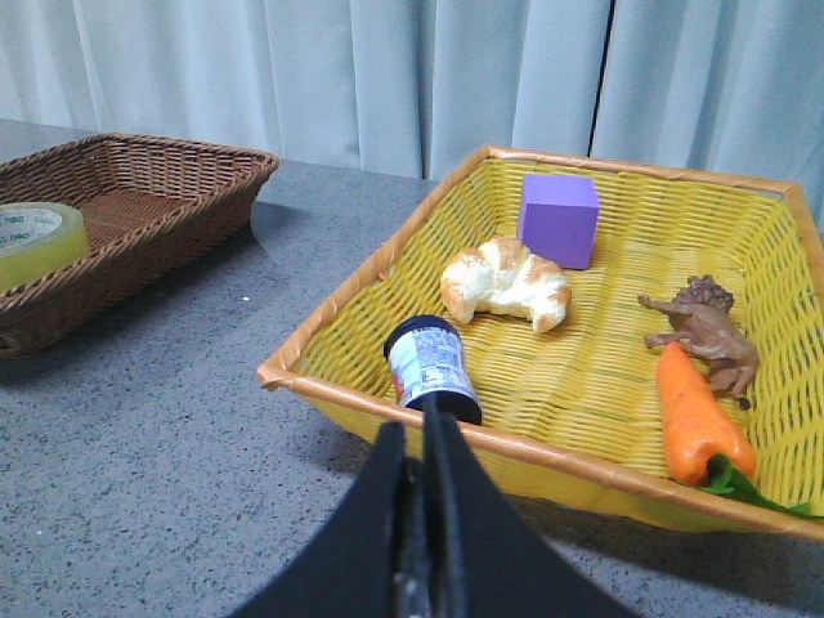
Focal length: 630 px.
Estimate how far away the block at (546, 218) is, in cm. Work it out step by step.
True size ≈ 6.4 cm
Edges: (519, 215), (597, 225)
Size in pixels = √((597 - 519)² + (225 - 215)²) = 79 px
Distance from the camera = focal length × true size / size in pixels = 630 × 6.4 / 79 = 51.0 cm
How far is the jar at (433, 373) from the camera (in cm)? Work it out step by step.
True size ≈ 4.1 cm
Edges: (395, 385), (464, 365)
Size in pixels = √((464 - 395)² + (385 - 365)²) = 72 px
Distance from the camera = focal length × true size / size in pixels = 630 × 4.1 / 72 = 35.9 cm
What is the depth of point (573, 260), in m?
0.541
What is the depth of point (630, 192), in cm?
58.0
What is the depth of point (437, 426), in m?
0.107
